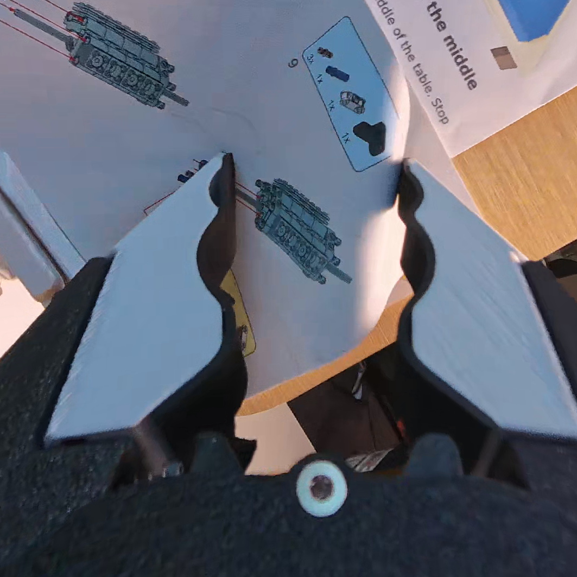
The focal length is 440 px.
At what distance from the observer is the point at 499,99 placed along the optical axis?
0.427ft

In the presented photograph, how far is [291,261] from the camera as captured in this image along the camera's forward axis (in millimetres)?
146

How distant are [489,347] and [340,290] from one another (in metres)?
0.075

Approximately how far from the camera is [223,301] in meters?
0.153

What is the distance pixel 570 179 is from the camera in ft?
0.463

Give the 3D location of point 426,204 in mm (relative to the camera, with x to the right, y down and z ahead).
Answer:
(36, -22, 107)

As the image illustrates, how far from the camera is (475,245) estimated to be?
94mm

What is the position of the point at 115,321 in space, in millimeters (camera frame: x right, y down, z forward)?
(-30, 5, 83)

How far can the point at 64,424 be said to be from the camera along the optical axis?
0.070m

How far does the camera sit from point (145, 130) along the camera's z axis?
0.450 feet

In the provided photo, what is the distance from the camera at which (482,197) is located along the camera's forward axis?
0.144 meters

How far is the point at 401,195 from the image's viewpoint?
0.401ft

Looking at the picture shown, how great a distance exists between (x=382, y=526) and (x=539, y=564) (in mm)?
16

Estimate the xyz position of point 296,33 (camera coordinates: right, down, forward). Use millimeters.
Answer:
(3, -81, 125)
